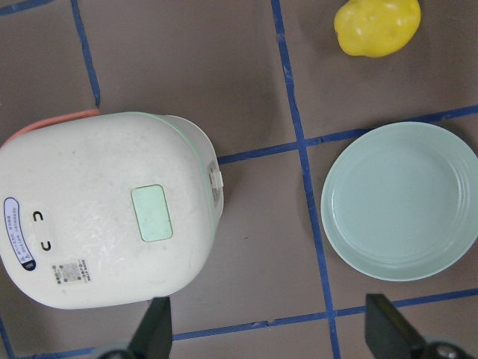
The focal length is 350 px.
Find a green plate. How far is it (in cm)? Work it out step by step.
Pixel: (399, 205)
Edges: (399, 123), (399, 280)
Apparent size = 280 − 123 = 157 px
Physical size ≈ 20.2 cm
Depth = focal length × physical size ÷ apparent size = 350 × 20.2 ÷ 157 = 45.0 cm
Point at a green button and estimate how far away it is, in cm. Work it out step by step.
Pixel: (150, 205)
Edges: (146, 186), (158, 240)
Apparent size = √((158 − 146)² + (240 − 186)²) = 55 px
Physical size ≈ 4.4 cm
Depth = focal length × physical size ÷ apparent size = 350 × 4.4 ÷ 55 = 28.0 cm
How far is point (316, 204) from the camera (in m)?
0.459
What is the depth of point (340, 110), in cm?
43.6
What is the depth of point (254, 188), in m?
0.461
